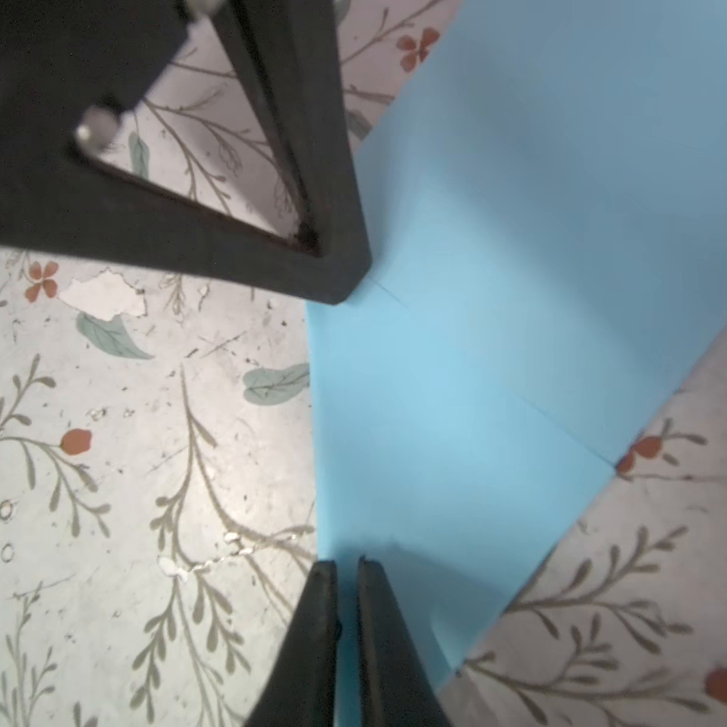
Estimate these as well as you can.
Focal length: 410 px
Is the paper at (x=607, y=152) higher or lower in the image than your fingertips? Higher
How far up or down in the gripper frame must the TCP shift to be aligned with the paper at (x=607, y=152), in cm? Up: 8.4 cm
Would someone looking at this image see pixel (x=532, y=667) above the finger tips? No
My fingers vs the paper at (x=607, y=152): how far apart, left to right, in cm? Right: 6.7 cm
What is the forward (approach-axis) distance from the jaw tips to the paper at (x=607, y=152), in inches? 2.0 in
